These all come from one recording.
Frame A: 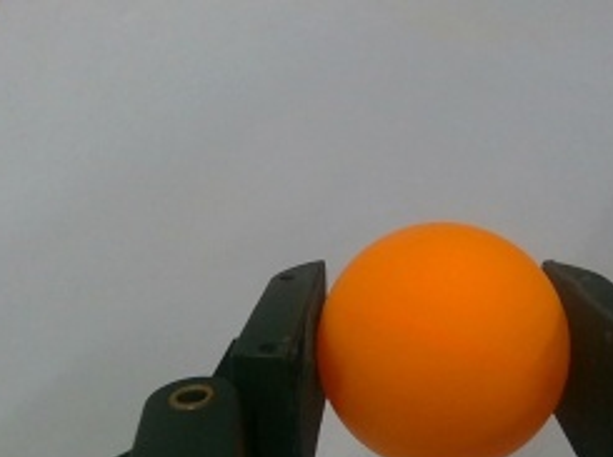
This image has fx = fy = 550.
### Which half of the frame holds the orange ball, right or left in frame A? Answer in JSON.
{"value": "right"}

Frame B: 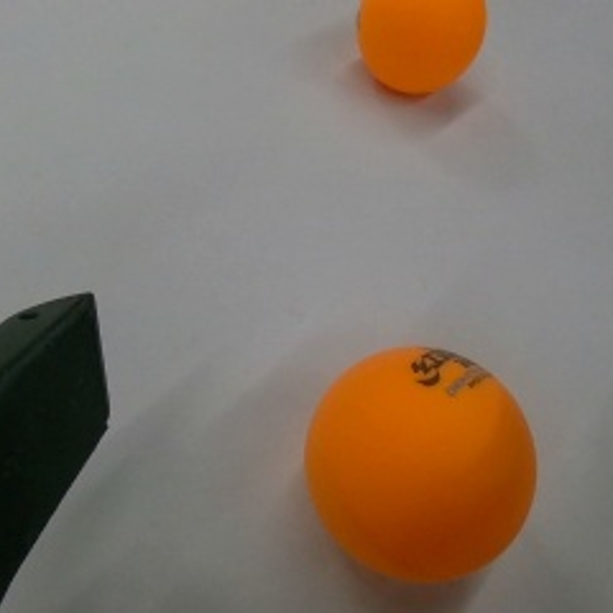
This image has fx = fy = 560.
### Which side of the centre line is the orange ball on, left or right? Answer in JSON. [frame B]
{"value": "right"}

